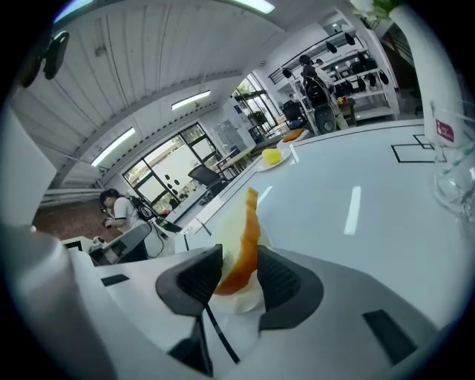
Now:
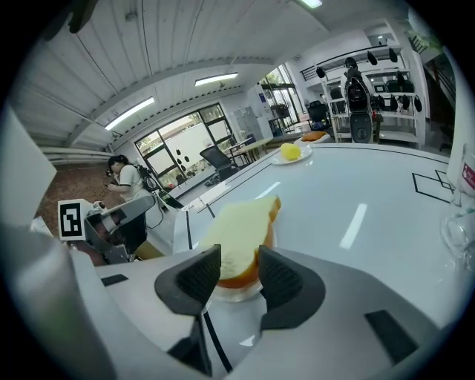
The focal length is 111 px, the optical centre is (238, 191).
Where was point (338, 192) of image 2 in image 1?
[325, 183]
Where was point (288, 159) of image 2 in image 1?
[271, 164]
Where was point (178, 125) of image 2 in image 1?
[162, 150]
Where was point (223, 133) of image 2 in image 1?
[208, 151]
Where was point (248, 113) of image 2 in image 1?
[227, 126]
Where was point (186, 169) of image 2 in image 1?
[178, 192]
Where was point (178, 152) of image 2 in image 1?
[167, 177]
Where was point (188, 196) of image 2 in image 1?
[185, 218]
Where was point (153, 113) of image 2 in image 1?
[136, 143]
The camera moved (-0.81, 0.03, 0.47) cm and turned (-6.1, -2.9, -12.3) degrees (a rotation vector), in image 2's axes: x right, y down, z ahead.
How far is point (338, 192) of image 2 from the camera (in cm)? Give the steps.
In image 1: (325, 183)
Lens distortion: too large to triangulate
Depth ≈ 16.4 cm
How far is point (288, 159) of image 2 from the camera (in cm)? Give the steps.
In image 1: (271, 164)
Lens distortion: small
Without the rotation = (271, 164) rotated by (6.1, 2.9, 12.3) degrees = (285, 159)
Parallax in x = 285 - 288 = -3 px, too small to triangulate
Depth ≈ 36.3 cm
